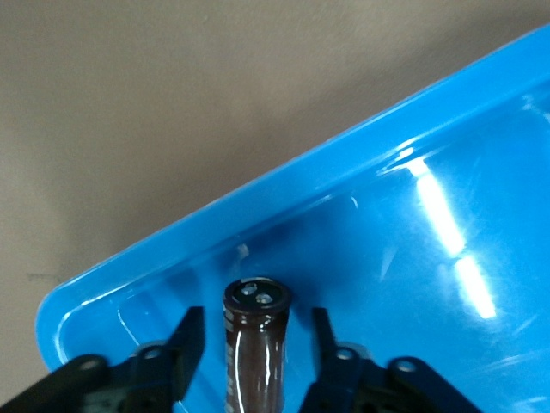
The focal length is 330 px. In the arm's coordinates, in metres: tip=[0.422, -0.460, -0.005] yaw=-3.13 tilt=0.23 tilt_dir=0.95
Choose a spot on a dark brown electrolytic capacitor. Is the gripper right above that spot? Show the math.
Dark brown electrolytic capacitor: pixel (255, 344)
Going straight down, the gripper lands at: (256, 336)
Gap right in the picture ~ 0.007 m
Gap up in the picture ~ 0.022 m (measured in the arm's xy plane; from this camera angle, the point appears below the landing spot)
Picture right, in the arm's axes = (cos(yaw), sin(yaw)) = (cos(-3.13), sin(-3.13)) = (-1.000, -0.012)
Picture up, in the arm's axes = (-sin(yaw), cos(yaw)) = (0.012, -1.000)
Move = gap right * picture right + gap up * picture up = 0.007 * (-1.000, -0.012) + 0.022 * (0.012, -1.000) = (-0.007, -0.022) m
Goal = tip + move = (0.422, -0.460) + (-0.007, -0.022) = (0.415, -0.482) m
Length of the move = sqrt((-0.007)**2 + (-0.022)**2) = 0.023 m
Lined up (within 0.02 m)? 0.023 >= 0.02, so no
